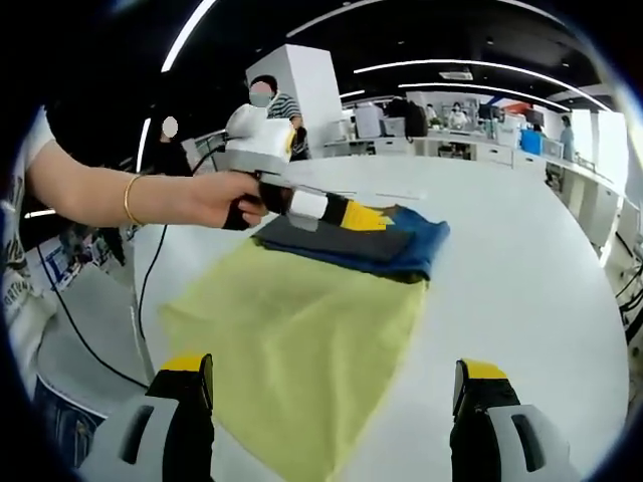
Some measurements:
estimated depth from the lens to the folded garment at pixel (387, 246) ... 30 cm
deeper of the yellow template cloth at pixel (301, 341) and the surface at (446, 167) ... the surface at (446, 167)
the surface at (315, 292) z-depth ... 25 cm
